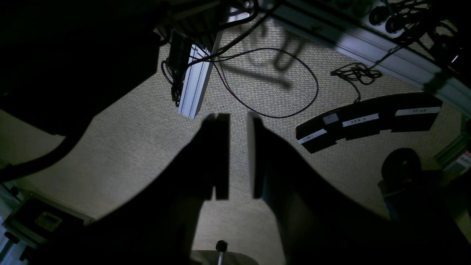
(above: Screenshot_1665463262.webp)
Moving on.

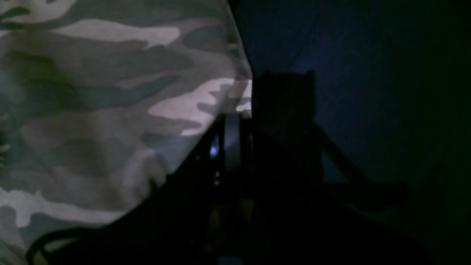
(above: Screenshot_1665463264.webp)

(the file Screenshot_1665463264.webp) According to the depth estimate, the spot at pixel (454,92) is 4 inches from the camera.
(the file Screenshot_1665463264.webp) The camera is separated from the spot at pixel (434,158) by 4 inches.
